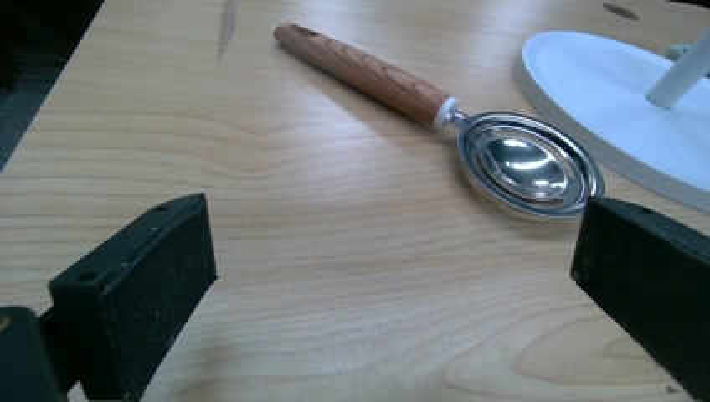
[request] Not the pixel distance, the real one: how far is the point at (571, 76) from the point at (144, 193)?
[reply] approximately 283 mm
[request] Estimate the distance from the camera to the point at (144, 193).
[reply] approximately 137 mm
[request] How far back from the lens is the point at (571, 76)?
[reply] approximately 263 mm
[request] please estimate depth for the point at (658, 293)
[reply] approximately 71 mm
